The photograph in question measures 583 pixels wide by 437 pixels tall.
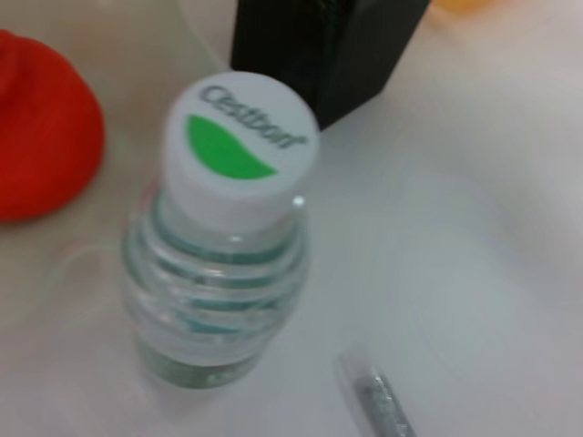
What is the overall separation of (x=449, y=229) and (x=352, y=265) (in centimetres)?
6.4

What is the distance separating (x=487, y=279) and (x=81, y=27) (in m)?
0.265

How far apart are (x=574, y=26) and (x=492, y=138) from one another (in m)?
0.137

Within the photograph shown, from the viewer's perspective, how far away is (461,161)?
342 millimetres

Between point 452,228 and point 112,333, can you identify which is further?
point 452,228

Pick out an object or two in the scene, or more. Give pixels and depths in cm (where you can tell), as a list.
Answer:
- orange (41, 137): 25.0 cm
- black mesh pen holder (319, 45)
- bottle (224, 228): 12.1 cm
- grey art knife (379, 401): 27.1 cm

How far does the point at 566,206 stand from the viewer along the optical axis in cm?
34.1

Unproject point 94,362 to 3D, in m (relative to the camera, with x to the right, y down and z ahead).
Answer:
(-0.088, 0.065, 0.257)

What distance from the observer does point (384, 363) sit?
0.919 ft

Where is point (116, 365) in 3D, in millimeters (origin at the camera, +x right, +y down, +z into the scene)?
(-78, 67, 258)

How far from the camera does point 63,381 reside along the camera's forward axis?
0.251 metres

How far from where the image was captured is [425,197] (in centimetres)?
32.7

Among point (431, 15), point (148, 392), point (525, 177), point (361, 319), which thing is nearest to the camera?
point (148, 392)

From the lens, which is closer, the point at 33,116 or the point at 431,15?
the point at 33,116

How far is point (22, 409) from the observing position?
0.800 feet

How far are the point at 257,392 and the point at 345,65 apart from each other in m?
0.165

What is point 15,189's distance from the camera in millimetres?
249

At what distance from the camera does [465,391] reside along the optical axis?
0.281 metres
